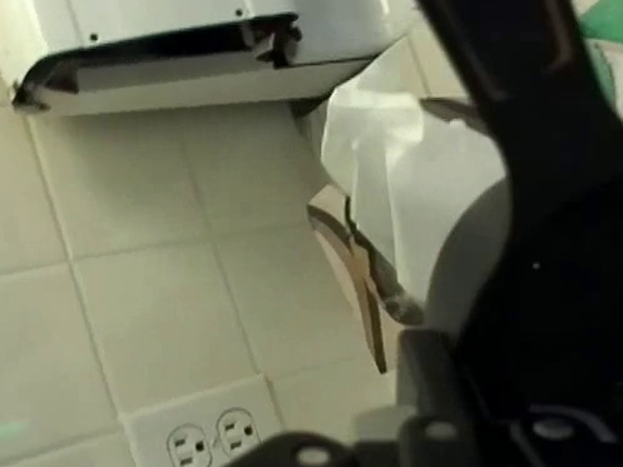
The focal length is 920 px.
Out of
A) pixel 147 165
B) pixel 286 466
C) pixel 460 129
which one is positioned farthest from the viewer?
pixel 147 165

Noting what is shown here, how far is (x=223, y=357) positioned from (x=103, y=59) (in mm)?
222

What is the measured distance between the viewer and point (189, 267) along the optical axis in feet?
2.178

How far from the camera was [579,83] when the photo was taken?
151 mm

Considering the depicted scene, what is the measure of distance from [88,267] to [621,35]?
36.3cm

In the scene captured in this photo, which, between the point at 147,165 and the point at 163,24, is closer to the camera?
the point at 163,24

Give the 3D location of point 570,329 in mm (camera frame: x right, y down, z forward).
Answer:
(51, 19, 183)

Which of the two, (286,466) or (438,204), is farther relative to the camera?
(438,204)

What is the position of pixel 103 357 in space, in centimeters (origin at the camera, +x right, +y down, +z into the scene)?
(-13.9, 8.3, 60.7)

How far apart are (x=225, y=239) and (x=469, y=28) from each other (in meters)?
0.550

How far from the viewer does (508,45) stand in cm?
14.8

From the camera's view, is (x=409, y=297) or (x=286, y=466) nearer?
(x=286, y=466)

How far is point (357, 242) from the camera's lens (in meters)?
0.528

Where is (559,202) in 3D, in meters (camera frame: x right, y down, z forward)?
(0.041, -0.005, 0.155)

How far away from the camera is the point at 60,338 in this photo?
1.955ft

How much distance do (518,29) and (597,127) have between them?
21mm

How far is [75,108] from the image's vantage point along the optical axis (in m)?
0.607

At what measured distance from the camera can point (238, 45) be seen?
628 mm

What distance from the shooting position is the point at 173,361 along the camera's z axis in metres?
0.632

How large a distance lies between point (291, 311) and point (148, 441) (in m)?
0.155

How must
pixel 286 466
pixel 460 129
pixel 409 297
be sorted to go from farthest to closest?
pixel 409 297
pixel 460 129
pixel 286 466

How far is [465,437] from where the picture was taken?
0.405 ft

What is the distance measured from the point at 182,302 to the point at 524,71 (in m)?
0.522
